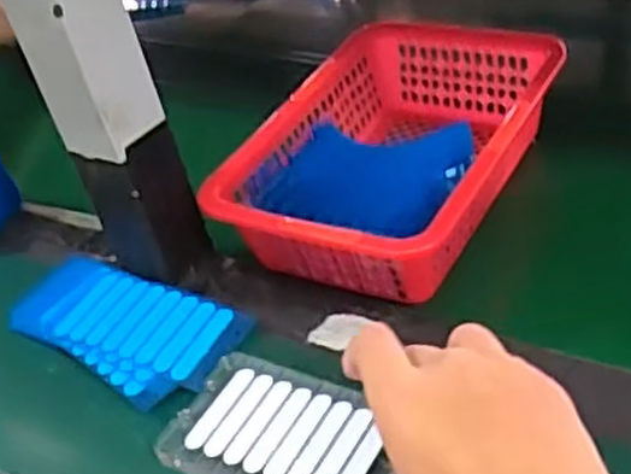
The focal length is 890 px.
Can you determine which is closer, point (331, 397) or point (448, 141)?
point (331, 397)

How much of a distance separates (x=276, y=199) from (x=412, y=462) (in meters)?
0.221

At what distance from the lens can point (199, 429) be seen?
0.444 metres

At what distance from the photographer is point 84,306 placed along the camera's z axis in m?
0.529

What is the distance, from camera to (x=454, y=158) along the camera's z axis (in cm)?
51.5

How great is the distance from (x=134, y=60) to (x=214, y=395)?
17.9 cm

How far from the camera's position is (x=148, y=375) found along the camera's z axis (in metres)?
0.481

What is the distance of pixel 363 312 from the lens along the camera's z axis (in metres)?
0.498

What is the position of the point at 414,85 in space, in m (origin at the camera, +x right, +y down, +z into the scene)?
(0.072, -0.111, 0.642)

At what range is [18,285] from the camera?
578 mm

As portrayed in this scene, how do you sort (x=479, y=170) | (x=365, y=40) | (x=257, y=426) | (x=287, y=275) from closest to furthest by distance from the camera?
(x=257, y=426)
(x=479, y=170)
(x=287, y=275)
(x=365, y=40)

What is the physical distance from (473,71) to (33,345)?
34.2 centimetres

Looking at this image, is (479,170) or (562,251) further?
(562,251)

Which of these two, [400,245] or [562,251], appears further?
[562,251]

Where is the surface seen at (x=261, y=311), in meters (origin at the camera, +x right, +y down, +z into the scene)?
(-0.030, 0.043, 0.511)

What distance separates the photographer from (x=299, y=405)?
1.450 ft

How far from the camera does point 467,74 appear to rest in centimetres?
62.4

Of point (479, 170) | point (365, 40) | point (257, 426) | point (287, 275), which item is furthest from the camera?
point (365, 40)

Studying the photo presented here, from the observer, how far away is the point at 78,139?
48.3 centimetres

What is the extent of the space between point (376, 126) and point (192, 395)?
0.270 m

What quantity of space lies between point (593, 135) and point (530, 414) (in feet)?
1.050

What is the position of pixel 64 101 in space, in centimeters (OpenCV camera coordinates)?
(-12.9, -7.0, 47.0)
